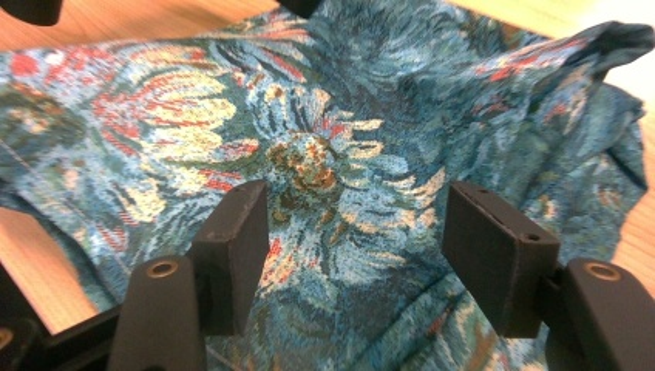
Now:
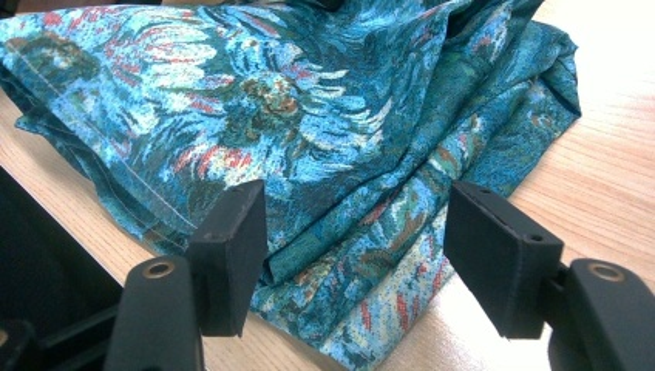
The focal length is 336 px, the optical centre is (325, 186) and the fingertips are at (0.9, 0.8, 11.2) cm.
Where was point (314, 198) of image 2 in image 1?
[367, 310]
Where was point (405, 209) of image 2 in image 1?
[473, 320]
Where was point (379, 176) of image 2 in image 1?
[442, 279]
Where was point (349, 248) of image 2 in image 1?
out of view
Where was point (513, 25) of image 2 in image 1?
[589, 91]
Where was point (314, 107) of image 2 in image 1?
[354, 177]
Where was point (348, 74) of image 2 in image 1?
[384, 126]
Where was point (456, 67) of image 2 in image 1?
[525, 140]
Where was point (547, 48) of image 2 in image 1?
[622, 117]
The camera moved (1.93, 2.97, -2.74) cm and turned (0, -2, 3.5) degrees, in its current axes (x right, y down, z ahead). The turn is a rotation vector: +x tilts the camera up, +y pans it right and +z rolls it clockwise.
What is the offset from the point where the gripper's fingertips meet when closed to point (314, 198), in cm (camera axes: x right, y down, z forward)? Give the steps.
In image 1: (367, 310)
Lens distortion: small
Corrected for the turn = (367, 310) rotated by (0, 2, -3.5) degrees = (387, 307)
Disparity in y = 307 - 198 = 109 px
Pixels from centre = 307 - 186 = 121 px
Depth = (focal length * move down - pixels from centre * move ahead) / disparity = (336 * 2.97 - 121 * (-2.74)) / 109 = (997.92 - (-331.54)) / 109 = 1329.46 / 109 = 12.2 cm
Right of the camera = (x - centre x) * depth / focal length = (314 - 325) * 12.2 / 336 = -0.4 cm
Down from the camera = (y - centre y) * depth / focal length = (198 - 186) * 12.2 / 336 = 0.4 cm
Offset = (right, down, depth) - fingertips = (-0.4, 0.4, 12.2) - (0.9, 0.8, 11.2) = (-1.3, -0.4, 1.0) cm
Between the fingers? maybe
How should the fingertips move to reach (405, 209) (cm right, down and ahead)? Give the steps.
In image 1: (473, 320)
Lens distortion: small
Corrected for the turn = (473, 320) rotated by (0, 2, -3.5) degrees = (495, 312)
Disparity in y = 312 - 209 = 103 px
Pixels from centre = 312 - 186 = 126 px
Depth = (focal length * move down - pixels from centre * move ahead) / disparity = (336 * 2.97 - 126 * (-2.74)) / 103 = (997.92 - (-345.24)) / 103 = 1343.16 / 103 = 13.0 cm
Right of the camera = (x - centre x) * depth / focal length = (405 - 325) * 13.0 / 336 = 3.1 cm
Down from the camera = (y - centre y) * depth / focal length = (209 - 186) * 13.0 / 336 = 0.9 cm
Offset = (right, down, depth) - fingertips = (3.1, 0.9, 13.0) - (0.9, 0.8, 11.2) = (2.2, 0.1, 1.8) cm
Between the fingers? no
